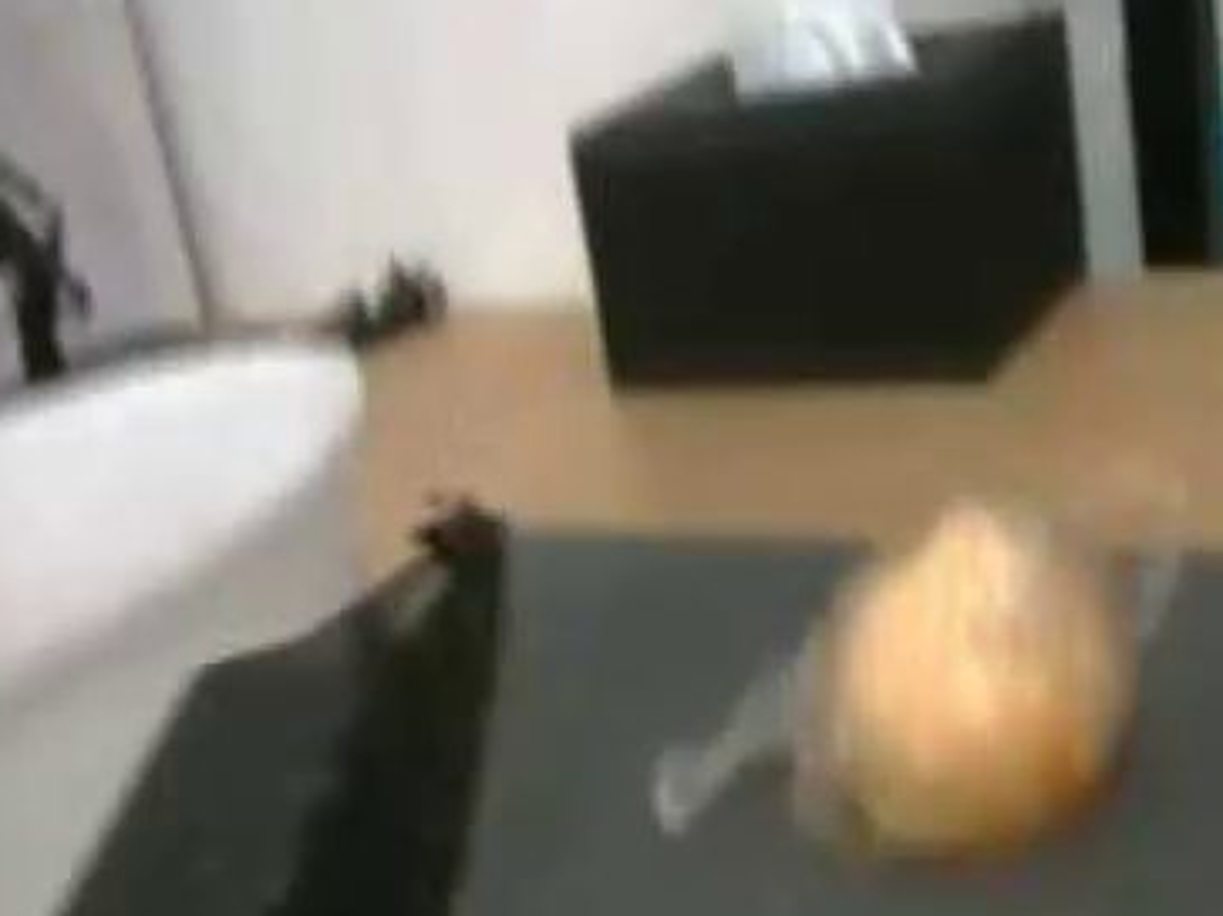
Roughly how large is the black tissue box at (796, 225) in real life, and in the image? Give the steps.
Actual span ≈ 22.4 cm
Opposite edges: (591, 253), (1076, 189)
Span in pixels = sqrt((1076 - 591)^2 + (253 - 189)^2) = 489 px
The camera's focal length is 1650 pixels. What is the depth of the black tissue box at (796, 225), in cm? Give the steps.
Depth = focal length * actual span / span in pixels = 1650 * 22.4 / 489 = 75.6 cm
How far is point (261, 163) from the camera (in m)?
1.05
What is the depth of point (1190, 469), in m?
0.58
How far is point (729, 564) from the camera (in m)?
0.60
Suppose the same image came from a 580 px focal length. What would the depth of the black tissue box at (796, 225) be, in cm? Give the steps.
Depth = focal length * actual span / span in pixels = 580 * 22.4 / 489 = 26.6 cm
